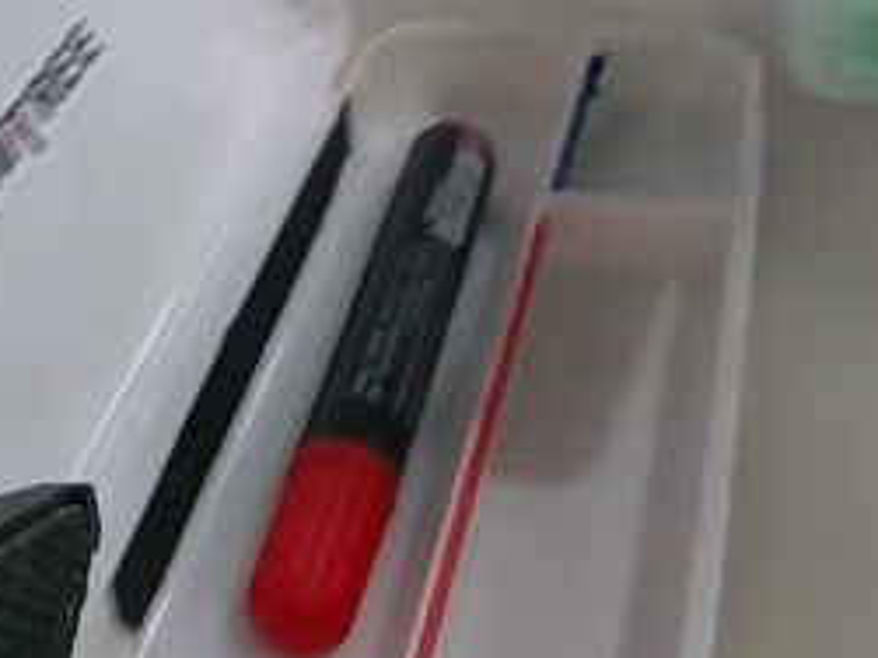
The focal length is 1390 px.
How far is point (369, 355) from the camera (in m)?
0.238
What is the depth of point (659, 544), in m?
0.218
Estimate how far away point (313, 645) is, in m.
0.205
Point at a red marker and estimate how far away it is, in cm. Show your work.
Location: (344, 481)
Endpoints: (326, 374), (423, 406)
Apparent size = sqrt((423 - 326)^2 + (406 - 374)^2) = 102 px
Physical size: about 1.7 cm
Distance from the camera = focal length * physical size / apparent size = 1390 * 1.7 / 102 = 23.2 cm
